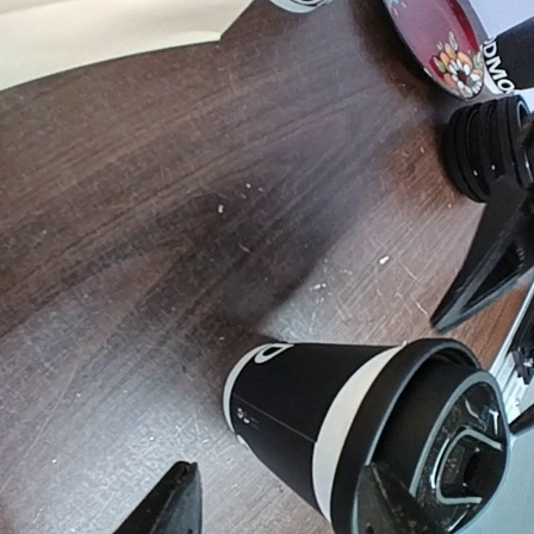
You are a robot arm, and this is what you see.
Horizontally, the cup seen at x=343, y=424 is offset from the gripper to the right.
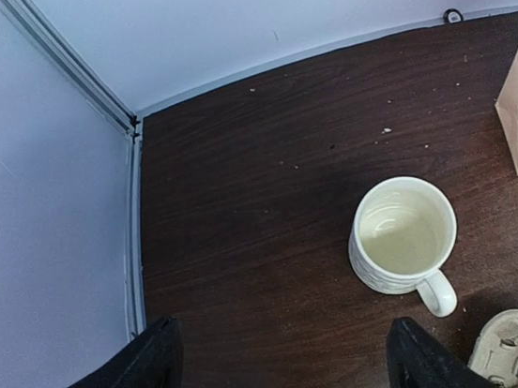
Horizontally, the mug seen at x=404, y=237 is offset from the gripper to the right.
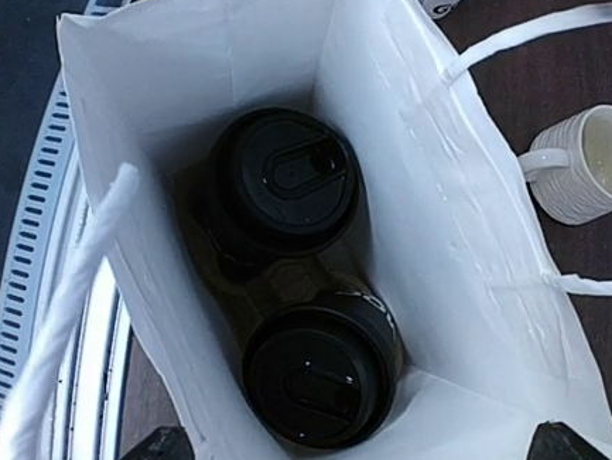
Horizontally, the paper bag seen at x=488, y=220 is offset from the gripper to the right.
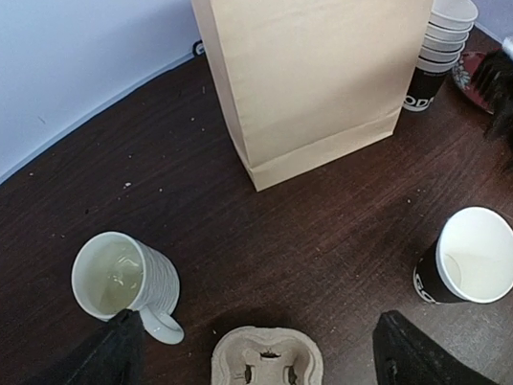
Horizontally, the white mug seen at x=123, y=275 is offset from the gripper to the left.
